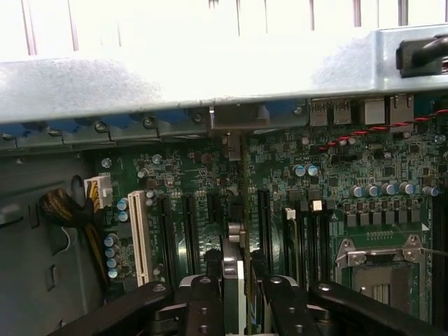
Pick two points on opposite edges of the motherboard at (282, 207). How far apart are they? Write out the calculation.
Physical span ≈ 27.5 cm
Edge pixels: (108, 207), (442, 207)
Span in the image = 442 - 108 = 334 px
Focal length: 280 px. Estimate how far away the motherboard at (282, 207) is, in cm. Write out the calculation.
Distance from the camera = focal length × physical span / span in the image = 280 × 27.5 / 334 = 23.1 cm
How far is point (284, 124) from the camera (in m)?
0.114
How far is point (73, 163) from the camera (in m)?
0.207
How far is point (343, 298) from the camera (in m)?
0.093
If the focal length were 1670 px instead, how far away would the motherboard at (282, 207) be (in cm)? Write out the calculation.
Distance from the camera = focal length × physical span / span in the image = 1670 × 27.5 / 334 = 137.5 cm
